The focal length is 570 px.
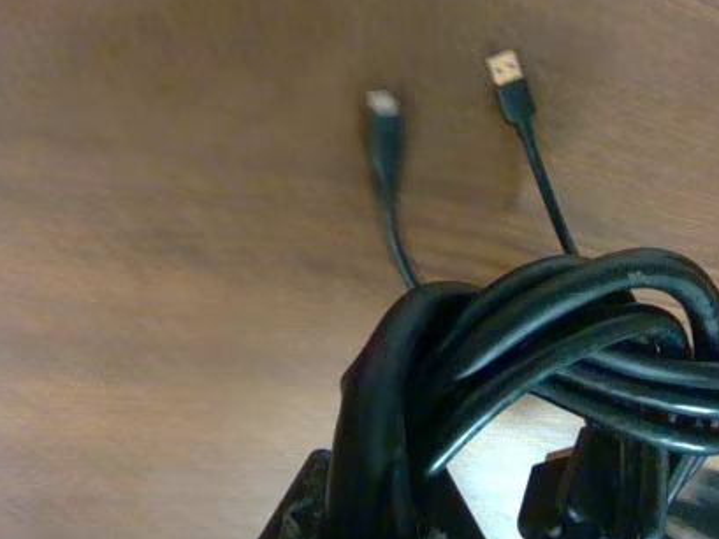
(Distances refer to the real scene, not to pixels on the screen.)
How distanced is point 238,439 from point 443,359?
0.185m

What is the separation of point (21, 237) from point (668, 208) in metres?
0.317

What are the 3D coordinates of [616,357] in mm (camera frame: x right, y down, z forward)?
(44, 15, 96)

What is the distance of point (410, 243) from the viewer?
268 mm

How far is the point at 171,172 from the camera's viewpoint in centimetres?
23.3

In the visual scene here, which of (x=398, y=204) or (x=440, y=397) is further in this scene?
(x=398, y=204)

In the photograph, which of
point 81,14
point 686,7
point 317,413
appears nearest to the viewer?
point 81,14

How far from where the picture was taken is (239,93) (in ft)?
0.781

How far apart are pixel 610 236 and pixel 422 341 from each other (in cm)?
24.9

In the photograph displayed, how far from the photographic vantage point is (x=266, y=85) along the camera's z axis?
0.241m

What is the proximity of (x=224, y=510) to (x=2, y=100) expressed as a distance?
0.611ft

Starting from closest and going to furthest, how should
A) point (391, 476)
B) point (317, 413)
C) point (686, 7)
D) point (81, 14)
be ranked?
point (391, 476), point (81, 14), point (317, 413), point (686, 7)

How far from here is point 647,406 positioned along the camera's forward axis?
100 millimetres

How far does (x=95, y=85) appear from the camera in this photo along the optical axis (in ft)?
0.729

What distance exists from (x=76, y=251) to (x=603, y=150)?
25.5cm

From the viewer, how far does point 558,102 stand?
0.285 metres

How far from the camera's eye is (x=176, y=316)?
23.9cm

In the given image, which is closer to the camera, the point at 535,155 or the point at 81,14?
the point at 81,14

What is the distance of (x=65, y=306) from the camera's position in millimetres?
226

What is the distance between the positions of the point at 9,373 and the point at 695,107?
14.19 inches

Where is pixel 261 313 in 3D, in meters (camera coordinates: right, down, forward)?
(-0.042, 0.019, 0.250)

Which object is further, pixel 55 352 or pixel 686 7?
pixel 686 7

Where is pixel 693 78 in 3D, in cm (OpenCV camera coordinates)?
(18.7, -10.7, 31.0)
